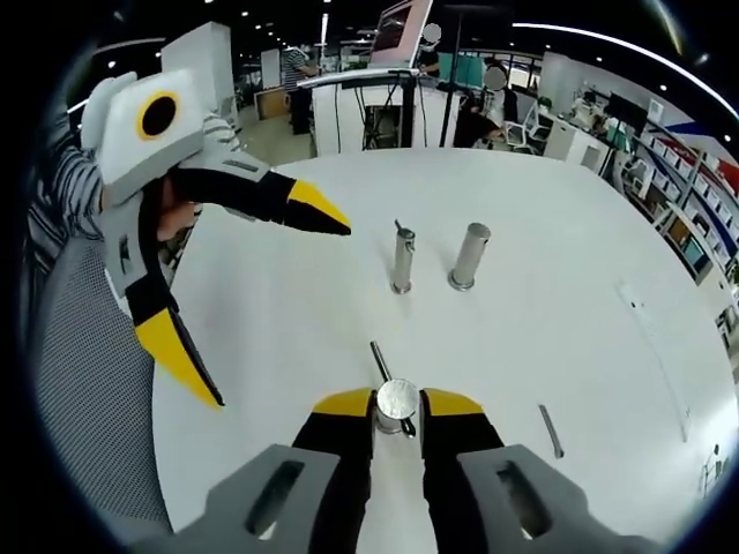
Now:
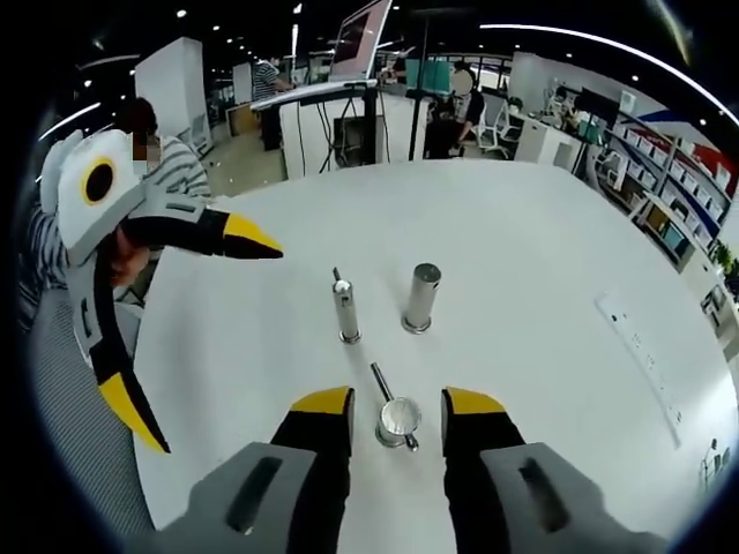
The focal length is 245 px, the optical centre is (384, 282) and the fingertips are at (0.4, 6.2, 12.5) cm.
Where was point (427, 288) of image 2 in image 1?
[477, 244]
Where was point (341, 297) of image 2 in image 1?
[405, 241]
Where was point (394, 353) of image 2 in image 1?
[440, 307]
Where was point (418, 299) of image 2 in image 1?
[467, 255]
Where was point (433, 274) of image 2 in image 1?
[484, 231]
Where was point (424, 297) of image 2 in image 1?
[473, 253]
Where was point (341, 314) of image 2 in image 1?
[399, 261]
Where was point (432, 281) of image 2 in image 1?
[483, 236]
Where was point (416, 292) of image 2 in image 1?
[466, 248]
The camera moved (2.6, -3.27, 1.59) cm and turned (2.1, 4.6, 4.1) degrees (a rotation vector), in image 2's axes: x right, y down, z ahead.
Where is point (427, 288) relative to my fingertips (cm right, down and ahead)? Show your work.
Match in image 1: (477, 244)
Lens distortion: too large to triangulate
Depth ~ 17.3 cm
Right of the camera = (x - centre x) * depth / focal length = (427 - 384) * 17.3 / 245 = 3.0 cm
Down from the camera = (y - centre y) * depth / focal length = (288 - 282) * 17.3 / 245 = 0.4 cm
From the fingertips = (right, down, depth) - fingertips = (3.0, 0.4, 17.3) - (0.4, 6.2, 12.5) = (2.6, -5.8, 4.8) cm
Would the fingertips close on that exact spot? no
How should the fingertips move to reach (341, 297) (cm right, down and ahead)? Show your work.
Match in image 1: (405, 241)
Lens distortion: small
Corrected for the turn = (405, 241) rotated by (-2.1, -4.6, -4.1) degrees = (383, 250)
Disparity in y = 250 - 297 = -47 px
Pixels from centre = 250 - 282 = -32 px
Depth = (focal length * move down - pixels from centre * move ahead) / disparity = (245 * (-3.27) - (-32) * 1.59) / (-47) = (-801.15 - (-50.88)) / (-47) = -750.27 / (-47) = 16.0 cm
Right of the camera = (x - centre x) * depth / focal length = (341 - 384) * 16.0 / 245 = -2.8 cm
Down from the camera = (y - centre y) * depth / focal length = (297 - 282) * 16.0 / 245 = 1.0 cm
From the fingertips = (right, down, depth) - fingertips = (-2.8, 1.0, 16.0) - (0.4, 6.2, 12.5) = (-3.2, -5.2, 3.5) cm
Would the fingertips close on that exact spot? no
